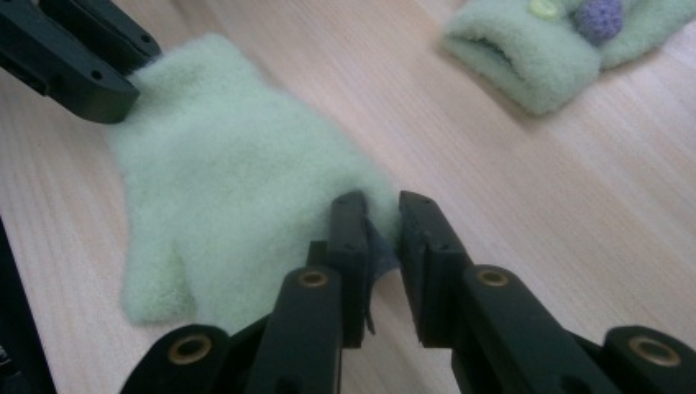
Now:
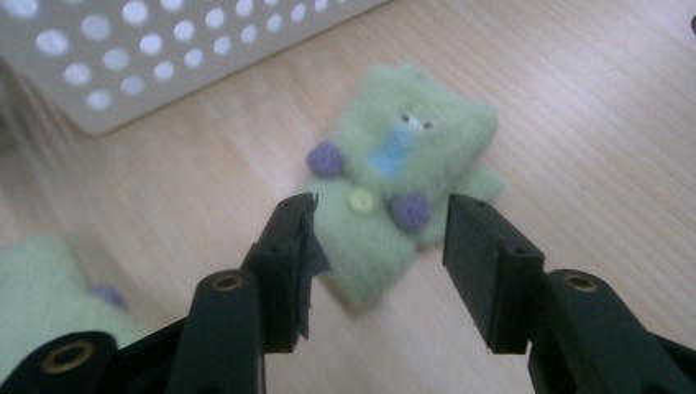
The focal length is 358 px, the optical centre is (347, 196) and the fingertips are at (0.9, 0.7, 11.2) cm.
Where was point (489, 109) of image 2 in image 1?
out of view
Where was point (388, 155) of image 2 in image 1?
out of view
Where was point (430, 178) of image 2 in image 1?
out of view
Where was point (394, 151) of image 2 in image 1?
out of view
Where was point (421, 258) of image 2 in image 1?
[601, 82]
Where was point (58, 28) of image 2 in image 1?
out of view
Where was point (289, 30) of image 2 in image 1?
out of view
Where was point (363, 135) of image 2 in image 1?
out of view
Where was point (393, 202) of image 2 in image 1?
[577, 11]
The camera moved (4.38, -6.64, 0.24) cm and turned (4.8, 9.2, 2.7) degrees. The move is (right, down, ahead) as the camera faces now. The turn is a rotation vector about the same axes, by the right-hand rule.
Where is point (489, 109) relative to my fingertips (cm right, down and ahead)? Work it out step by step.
Same point in image 1: out of view, so can't triangulate
Estimated depth ~ 18.7 cm
Right of the camera = (x - centre x) * depth / focal length = (489 - 347) * 18.7 / 358 = 7.4 cm
Down from the camera = (y - centre y) * depth / focal length = (109 - 196) * 18.7 / 358 = -4.5 cm
Offset = (right, down, depth) - fingertips = (7.4, -4.5, 18.7) - (0.9, 0.7, 11.2) = (6.5, -5.2, 7.5) cm
Between the fingers? no
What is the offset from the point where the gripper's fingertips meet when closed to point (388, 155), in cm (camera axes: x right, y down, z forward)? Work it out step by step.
Same point in image 1: out of view, so can't triangulate
Estimated depth ~ 15.9 cm
Right of the camera = (x - centre x) * depth / focal length = (388 - 347) * 15.9 / 358 = 1.8 cm
Down from the camera = (y - centre y) * depth / focal length = (155 - 196) * 15.9 / 358 = -1.8 cm
Offset = (right, down, depth) - fingertips = (1.8, -1.8, 15.9) - (0.9, 0.7, 11.2) = (0.9, -2.5, 4.7) cm
Between the fingers? no
